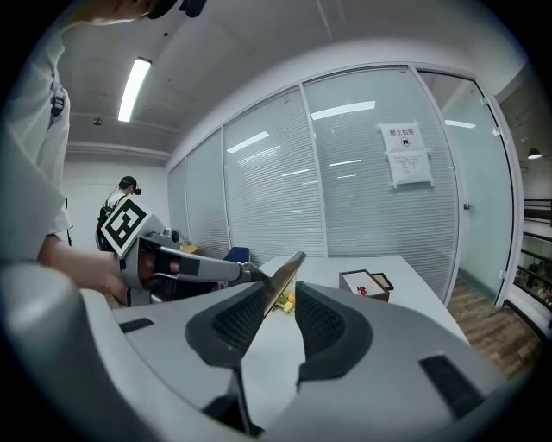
nearer item, point (341, 160) vs point (175, 184) - point (341, 160)
viewer distance to point (232, 195) - 1.46 metres
camera depth of point (275, 241) - 1.23 metres
farther of point (199, 218) and point (343, 159) - point (199, 218)
distance from camera to point (334, 134) - 0.88 metres
Euclidean point (334, 134)–point (275, 241) - 1.06 metres
